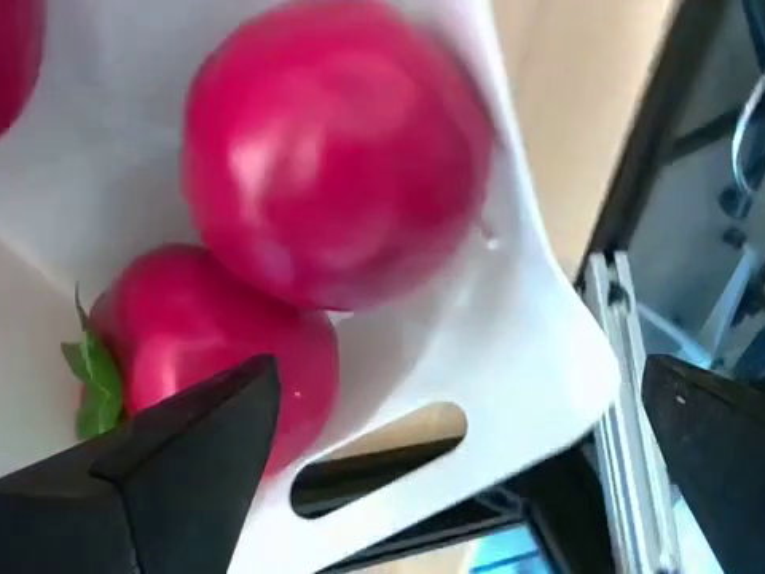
To bring the tool in line with the round red tomato at (x=341, y=136), nudge it left.
Along where the gripper points, the separation between its tips and the round red tomato at (x=341, y=136) is 0.2 in.
The horizontal offset in the image from the tool tip to the white rounded plastic bin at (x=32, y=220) is 4.7 in left.
Only counting the approach direction, the white rounded plastic bin is forward of the fingertip plane by 1.7 in.
